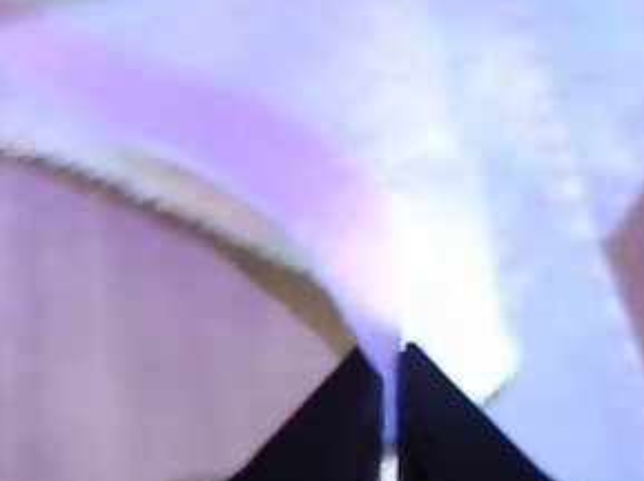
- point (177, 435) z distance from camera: 18.5cm
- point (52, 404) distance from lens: 18.2cm
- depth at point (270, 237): 19.1cm
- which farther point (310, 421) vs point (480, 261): point (480, 261)
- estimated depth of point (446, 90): 19.6cm
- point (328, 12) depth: 19.2cm
